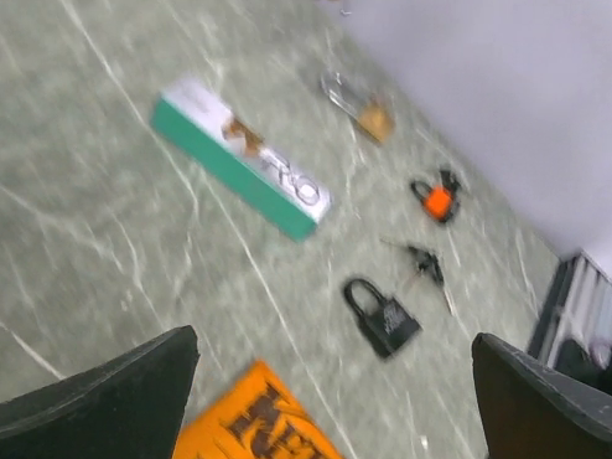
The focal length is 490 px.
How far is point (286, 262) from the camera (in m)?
0.487
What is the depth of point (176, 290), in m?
0.414
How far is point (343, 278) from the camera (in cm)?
51.6
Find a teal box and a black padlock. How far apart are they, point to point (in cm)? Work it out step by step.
Teal box: at (190, 117), depth ≈ 45.0 cm
Black padlock: at (388, 325), depth ≈ 48.7 cm
Difference across the image ≈ 27.2 cm
Depth difference = 48.7 - 45.0 = 3.7 cm
Total distance = √(difference across the image² + depth difference²) = √(27.2² + 3.7²) = 27.5 cm
